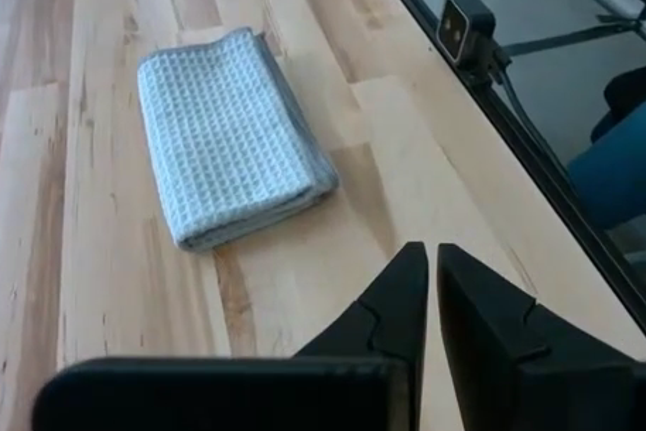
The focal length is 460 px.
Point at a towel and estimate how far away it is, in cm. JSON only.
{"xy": [242, 166], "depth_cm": 30.5}
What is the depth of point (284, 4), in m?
0.470
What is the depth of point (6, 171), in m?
0.319
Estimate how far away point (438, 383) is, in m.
0.246
